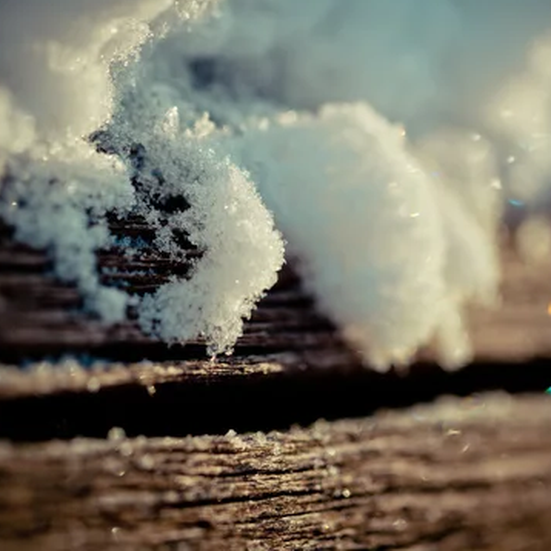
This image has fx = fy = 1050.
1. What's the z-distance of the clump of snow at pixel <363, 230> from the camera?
13.8 cm
